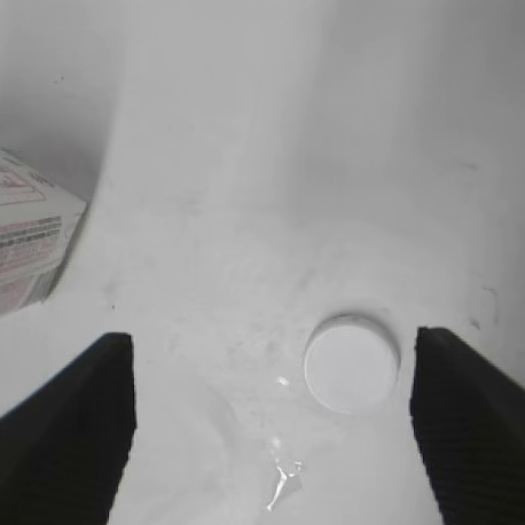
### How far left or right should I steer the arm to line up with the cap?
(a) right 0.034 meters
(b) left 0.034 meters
a

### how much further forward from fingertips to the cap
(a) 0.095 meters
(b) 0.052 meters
a

